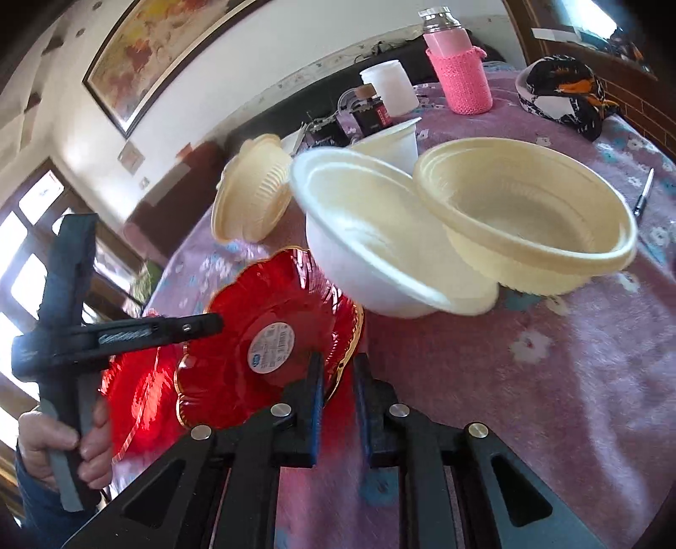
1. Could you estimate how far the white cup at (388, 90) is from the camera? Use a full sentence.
The camera sees the white cup at (388, 90) at a depth of 36cm.
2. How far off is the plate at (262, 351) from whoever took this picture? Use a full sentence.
The plate at (262, 351) appears at a camera distance of 18cm.
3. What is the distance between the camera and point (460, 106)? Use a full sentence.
Along the camera's viewing axis, point (460, 106) is 29cm out.
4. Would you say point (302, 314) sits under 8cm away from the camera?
No
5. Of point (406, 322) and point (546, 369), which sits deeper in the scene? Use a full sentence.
Comparing how far point (406, 322) and point (546, 369) are from the camera, the farther is point (406, 322).
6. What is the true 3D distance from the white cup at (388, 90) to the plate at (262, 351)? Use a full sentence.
The straight-line distance between the white cup at (388, 90) and the plate at (262, 351) is 47cm.
